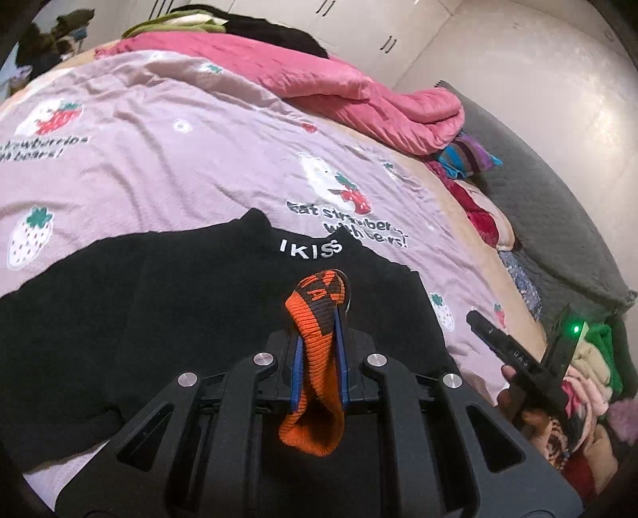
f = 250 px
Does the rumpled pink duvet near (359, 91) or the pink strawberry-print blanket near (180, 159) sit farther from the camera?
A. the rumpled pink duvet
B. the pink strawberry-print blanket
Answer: A. the rumpled pink duvet
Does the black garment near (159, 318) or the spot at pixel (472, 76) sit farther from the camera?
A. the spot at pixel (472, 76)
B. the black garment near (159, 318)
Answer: A. the spot at pixel (472, 76)
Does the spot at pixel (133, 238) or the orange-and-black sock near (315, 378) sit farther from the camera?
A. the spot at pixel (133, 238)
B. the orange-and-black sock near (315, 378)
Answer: A. the spot at pixel (133, 238)
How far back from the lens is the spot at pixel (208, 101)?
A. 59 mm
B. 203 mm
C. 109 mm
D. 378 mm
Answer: D. 378 mm
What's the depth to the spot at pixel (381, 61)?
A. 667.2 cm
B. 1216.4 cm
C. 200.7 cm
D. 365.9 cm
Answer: C. 200.7 cm
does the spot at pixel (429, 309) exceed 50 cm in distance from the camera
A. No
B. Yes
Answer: A. No
